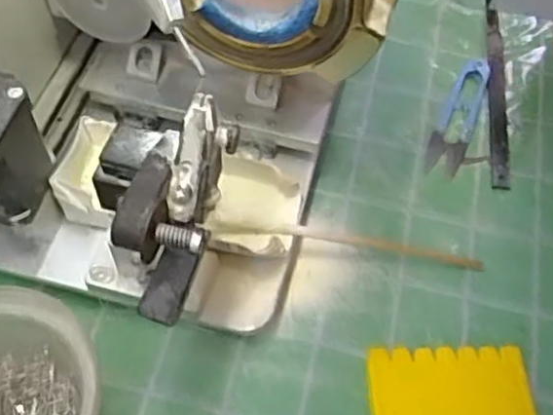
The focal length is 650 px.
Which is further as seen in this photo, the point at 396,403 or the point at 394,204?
the point at 394,204

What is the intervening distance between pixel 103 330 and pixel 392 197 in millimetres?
186

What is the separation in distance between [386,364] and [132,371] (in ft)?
0.423

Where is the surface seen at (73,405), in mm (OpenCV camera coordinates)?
(-97, 94, 312)

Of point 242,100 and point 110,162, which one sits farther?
point 242,100

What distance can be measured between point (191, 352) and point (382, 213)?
5.53 inches

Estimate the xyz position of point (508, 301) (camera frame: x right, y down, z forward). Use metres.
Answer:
(0.130, 0.053, 0.363)

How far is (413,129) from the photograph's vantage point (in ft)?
1.410

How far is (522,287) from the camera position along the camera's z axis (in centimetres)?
36.9

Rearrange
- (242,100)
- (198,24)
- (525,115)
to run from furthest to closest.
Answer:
1. (525,115)
2. (242,100)
3. (198,24)

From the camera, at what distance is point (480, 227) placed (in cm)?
39.2

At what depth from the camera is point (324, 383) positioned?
1.104 ft

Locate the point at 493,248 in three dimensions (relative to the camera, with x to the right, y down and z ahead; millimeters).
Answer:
(128, 24, 384)

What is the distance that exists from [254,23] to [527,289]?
0.700ft

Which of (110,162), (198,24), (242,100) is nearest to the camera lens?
(110,162)

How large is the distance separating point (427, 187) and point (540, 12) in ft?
0.441

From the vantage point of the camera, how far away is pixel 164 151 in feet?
0.822

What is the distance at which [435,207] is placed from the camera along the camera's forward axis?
0.396 metres

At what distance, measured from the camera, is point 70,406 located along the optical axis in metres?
0.312

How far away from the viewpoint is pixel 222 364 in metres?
0.335

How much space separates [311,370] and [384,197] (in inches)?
4.70

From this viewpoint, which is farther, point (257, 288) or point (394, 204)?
point (394, 204)

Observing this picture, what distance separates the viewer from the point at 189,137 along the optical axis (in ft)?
0.789
